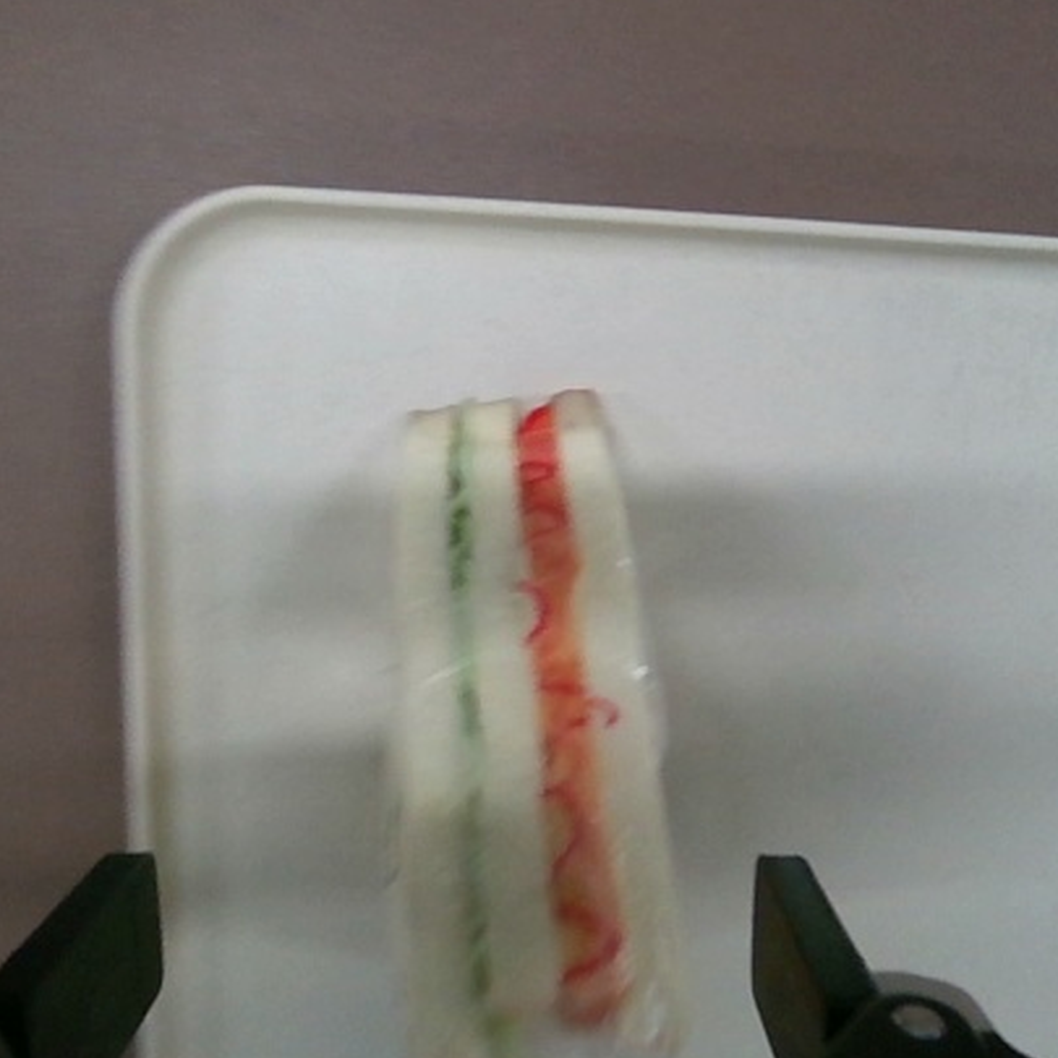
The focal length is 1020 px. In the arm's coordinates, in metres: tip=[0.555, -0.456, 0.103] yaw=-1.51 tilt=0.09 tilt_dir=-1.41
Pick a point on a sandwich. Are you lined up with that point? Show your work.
Sandwich: at (521, 740)
Where the gripper would land: (462, 829)
Gap right in the picture ≈ 0.012 m
Gap up in the picture ≈ 0.013 m
Picture right, in the arm's axes = (cos(yaw), sin(yaw)) = (cos(-1.51), sin(-1.51)) = (0.061, -0.998)
Picture up, in the arm's axes = (-sin(yaw), cos(yaw)) = (0.998, 0.061)
Move = gap right × picture right + gap up × picture up = 0.012 × (0.061, -0.998) + 0.013 × (0.998, 0.061) = (0.014, -0.011) m
Target = tip + move = (0.555, -0.456) + (0.014, -0.011) = (0.569, -0.467) m
Distance to move = √(0.014² + (-0.011)²) = 0.018 m
Lined up (within 0.02 m)? 0.018 < 0.02, so yes
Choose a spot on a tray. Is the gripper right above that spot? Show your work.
Tray: at (1001, 560)
Where the gripper would land: (462, 829)
Gap right in the picture ≈ 0.150 m
Gap up in the picture ≈ 0.028 m
Picture right, in the arm's axes = (cos(yaw), sin(yaw)) = (cos(-1.51), sin(-1.51)) = (0.061, -0.998)
Picture up, in the arm's axes = (-sin(yaw), cos(yaw)) = (0.998, 0.061)
Move = gap right × picture right + gap up × picture up = 0.150 × (0.061, -0.998) + 0.028 × (0.998, 0.061) = (0.037, -0.148) m
Target = tip + move = (0.555, -0.456) + (0.037, -0.148) = (0.592, -0.604) m
Distance to move = √(0.037² + (-0.148)²) = 0.153 m
Lined up (within 0.02 m)? 0.153 ≥ 0.02, so no
